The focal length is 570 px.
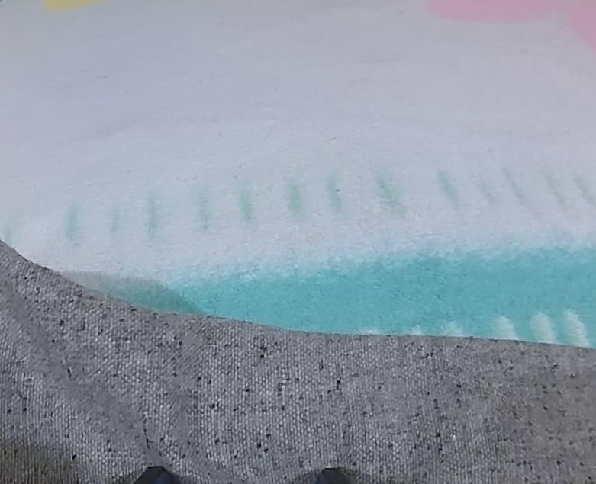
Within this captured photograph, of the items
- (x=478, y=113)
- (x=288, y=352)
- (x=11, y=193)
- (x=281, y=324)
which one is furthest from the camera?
(x=478, y=113)

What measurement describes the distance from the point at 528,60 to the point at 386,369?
0.943 feet

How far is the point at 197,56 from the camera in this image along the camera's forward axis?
1.120 ft

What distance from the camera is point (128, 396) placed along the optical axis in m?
0.149

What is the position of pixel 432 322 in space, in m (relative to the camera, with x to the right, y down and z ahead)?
(0.050, 0.029, 0.209)

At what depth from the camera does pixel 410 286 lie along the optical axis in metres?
0.220

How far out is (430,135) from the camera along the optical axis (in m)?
0.289

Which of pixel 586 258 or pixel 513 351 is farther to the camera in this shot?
pixel 586 258

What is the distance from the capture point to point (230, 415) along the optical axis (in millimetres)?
150

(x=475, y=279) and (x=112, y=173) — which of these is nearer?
(x=475, y=279)

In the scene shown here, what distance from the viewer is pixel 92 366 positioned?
153 millimetres

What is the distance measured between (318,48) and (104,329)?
0.820ft

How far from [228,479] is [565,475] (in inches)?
3.95

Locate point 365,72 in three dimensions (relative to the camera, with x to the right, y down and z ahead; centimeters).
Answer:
(4.1, -10.2, 32.9)

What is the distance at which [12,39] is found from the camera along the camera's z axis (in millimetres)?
377

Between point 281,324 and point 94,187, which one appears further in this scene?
point 94,187

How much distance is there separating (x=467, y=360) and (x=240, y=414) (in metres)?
0.072

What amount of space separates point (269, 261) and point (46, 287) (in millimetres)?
90

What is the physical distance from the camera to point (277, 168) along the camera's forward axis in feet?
0.872

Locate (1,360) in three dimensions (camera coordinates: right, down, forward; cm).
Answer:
(-8.7, 3.2, 14.9)

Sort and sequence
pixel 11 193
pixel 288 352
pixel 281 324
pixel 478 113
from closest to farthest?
pixel 288 352
pixel 281 324
pixel 11 193
pixel 478 113

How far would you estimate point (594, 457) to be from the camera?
5.93 inches

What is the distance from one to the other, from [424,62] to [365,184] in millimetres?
131
